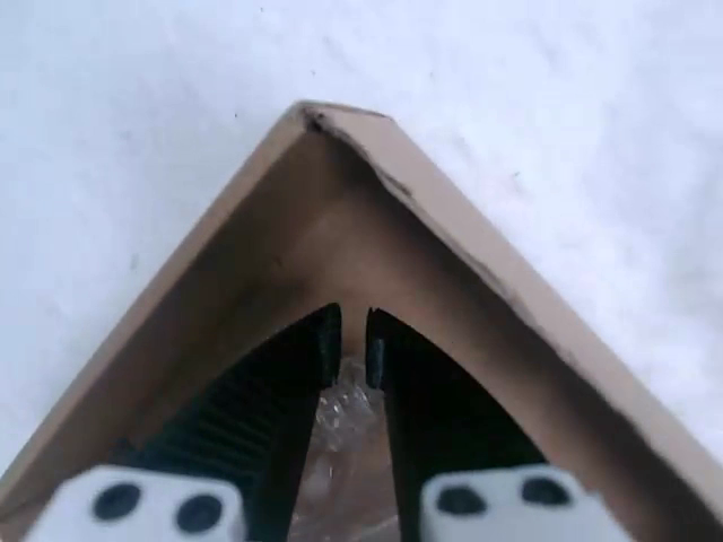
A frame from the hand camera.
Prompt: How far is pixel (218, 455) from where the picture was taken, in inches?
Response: 3.5

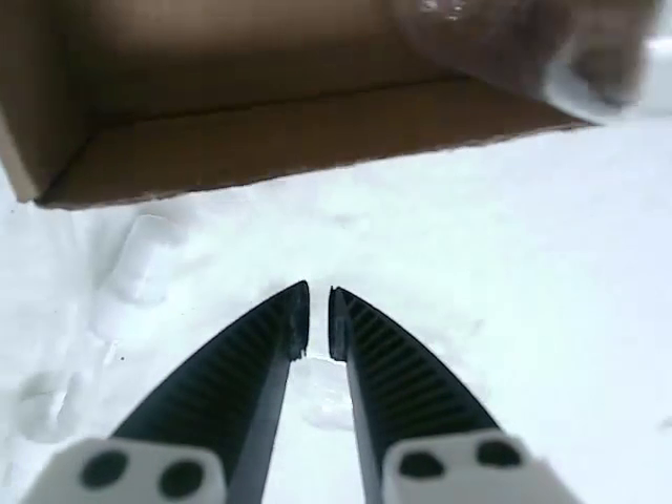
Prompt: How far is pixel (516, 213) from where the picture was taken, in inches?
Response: 7.6

